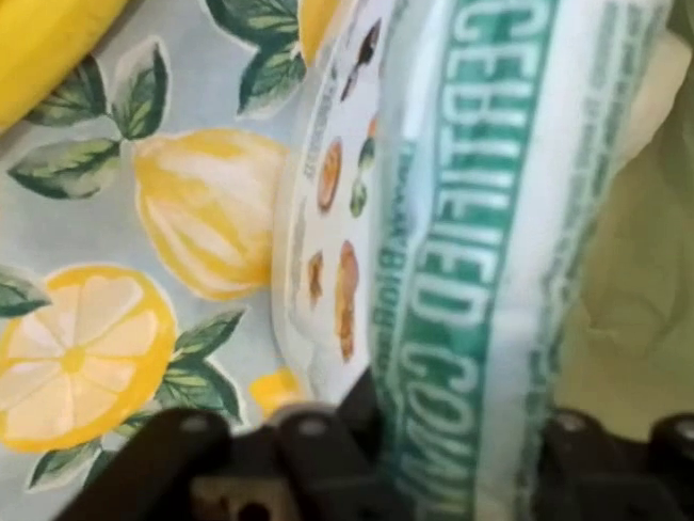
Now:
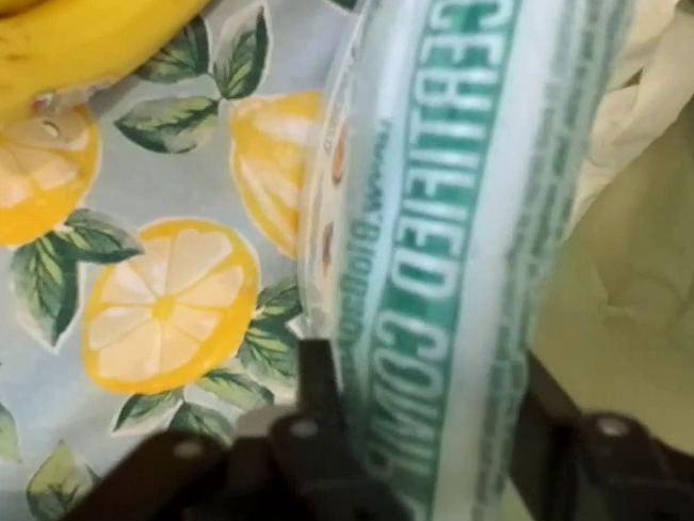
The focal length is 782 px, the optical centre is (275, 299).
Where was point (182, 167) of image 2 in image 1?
[85, 212]
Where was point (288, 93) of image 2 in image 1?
[192, 130]
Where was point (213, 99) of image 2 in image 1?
[114, 140]
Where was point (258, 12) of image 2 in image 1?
[153, 48]
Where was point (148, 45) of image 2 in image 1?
[38, 88]
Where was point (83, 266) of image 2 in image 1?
out of view
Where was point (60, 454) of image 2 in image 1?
out of view
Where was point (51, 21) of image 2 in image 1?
out of view
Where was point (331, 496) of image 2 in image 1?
on the gripper
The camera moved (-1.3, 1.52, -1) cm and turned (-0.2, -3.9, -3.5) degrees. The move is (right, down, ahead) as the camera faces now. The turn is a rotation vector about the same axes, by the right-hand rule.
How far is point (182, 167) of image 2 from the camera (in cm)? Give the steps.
Same point in image 1: (85, 212)
Lens distortion: small
Corrected for the turn = (85, 212) rotated by (0.2, 3.9, 3.5) degrees = (146, 201)
Disparity in x = 146 - 182 = -36 px
Pixels from centre = 146 - 275 = -129 px
Depth = (focal length × move right - pixels from centre × move ahead) / disparity = (782 × (-1.3) - (-129) × (-1)) / (-36) = (-1016.6 - 129) / (-36) = -1145.6 / (-36) = 31.8 cm
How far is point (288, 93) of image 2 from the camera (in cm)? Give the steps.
Same point in image 1: (192, 130)
Lens distortion: small
Corrected for the turn = (192, 130) rotated by (0.2, 3.9, 3.5) degrees = (256, 125)
Disparity in x = 256 - 288 = -32 px
Pixels from centre = 256 - 275 = -19 px
Depth = (focal length × move right - pixels from centre × move ahead) / disparity = (782 × (-1.3) - (-19) × (-1)) / (-32) = (-1016.6 - 19) / (-32) = -1035.6 / (-32) = 32.4 cm
